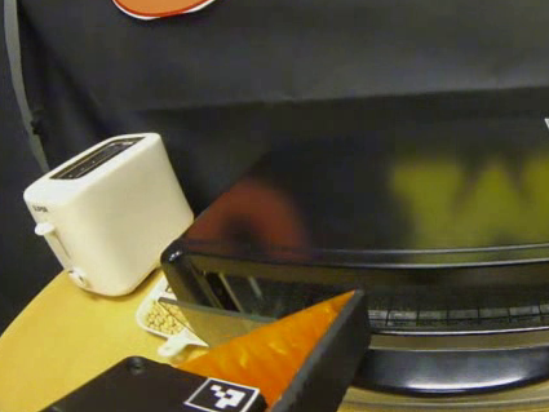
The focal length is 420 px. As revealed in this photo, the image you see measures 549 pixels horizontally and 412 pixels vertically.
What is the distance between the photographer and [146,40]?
55.6cm

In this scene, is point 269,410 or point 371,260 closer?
point 269,410

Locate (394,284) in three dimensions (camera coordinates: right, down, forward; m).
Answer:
(0.048, 0.038, 0.167)

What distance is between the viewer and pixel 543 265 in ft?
0.451

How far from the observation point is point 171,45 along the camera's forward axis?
1.789 feet

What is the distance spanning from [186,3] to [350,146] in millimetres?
378

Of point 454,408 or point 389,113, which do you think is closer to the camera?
point 454,408

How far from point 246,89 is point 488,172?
1.280 feet

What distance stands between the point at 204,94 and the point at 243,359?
501 millimetres

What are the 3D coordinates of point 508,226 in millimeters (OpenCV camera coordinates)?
(102, 13, 163)

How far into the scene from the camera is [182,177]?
64.2cm

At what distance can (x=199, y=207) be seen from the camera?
25.98 inches

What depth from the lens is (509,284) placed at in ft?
0.483

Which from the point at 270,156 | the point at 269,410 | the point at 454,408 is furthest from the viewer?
the point at 270,156

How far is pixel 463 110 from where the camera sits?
44.3cm

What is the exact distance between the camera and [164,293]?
1.496 ft

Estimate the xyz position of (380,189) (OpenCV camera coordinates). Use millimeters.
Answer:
(61, -11, 231)

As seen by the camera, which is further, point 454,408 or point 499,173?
point 454,408

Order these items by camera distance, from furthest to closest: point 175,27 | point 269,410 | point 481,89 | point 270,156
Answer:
point 175,27, point 481,89, point 270,156, point 269,410

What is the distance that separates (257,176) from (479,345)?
197 mm

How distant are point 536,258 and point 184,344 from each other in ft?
1.122

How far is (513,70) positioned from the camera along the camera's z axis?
39.7 centimetres

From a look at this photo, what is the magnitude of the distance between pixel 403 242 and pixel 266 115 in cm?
40.0
